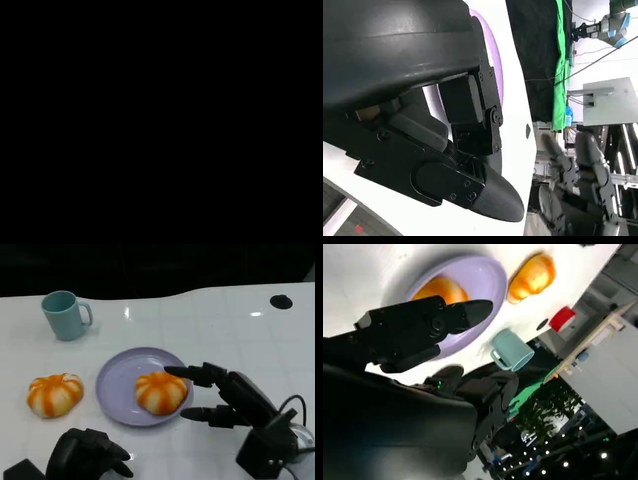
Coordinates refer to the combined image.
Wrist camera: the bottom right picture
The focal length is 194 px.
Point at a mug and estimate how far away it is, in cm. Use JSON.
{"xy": [512, 350], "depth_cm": 48.9}
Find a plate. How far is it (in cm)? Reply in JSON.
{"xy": [485, 273], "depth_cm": 27.9}
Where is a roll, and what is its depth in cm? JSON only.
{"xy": [438, 290], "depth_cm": 22.5}
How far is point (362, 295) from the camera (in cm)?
19.8
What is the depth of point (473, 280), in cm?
27.9
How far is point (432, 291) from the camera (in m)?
0.22
